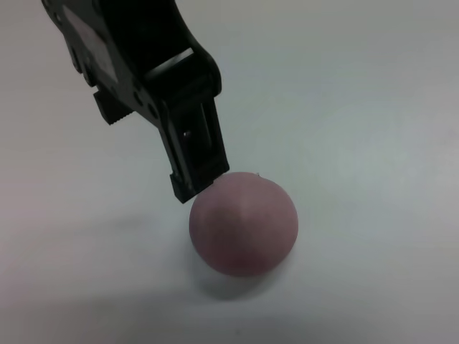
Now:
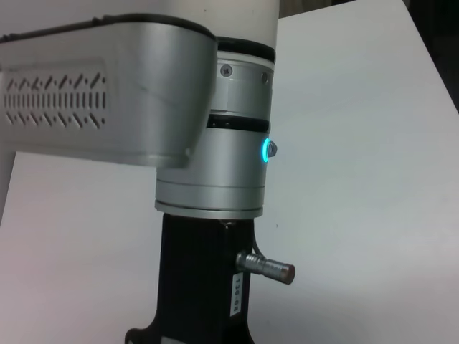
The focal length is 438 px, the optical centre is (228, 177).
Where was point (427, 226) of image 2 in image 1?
out of view
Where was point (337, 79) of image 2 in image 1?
out of view
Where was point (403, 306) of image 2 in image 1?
[448, 312]
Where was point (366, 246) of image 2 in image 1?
[395, 216]
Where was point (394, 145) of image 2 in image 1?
[449, 51]
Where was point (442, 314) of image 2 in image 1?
out of view
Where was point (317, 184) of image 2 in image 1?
[322, 114]
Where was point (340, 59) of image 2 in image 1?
out of view
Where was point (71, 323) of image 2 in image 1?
out of view
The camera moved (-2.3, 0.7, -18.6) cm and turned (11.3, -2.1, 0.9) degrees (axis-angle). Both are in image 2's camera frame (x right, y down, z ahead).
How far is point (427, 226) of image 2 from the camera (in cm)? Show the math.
Match in image 1: out of view, so can't triangulate
Estimated depth ≈ 46.5 cm
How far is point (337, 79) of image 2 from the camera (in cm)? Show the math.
Match in image 1: out of view, so can't triangulate
Estimated depth ≈ 55.4 cm
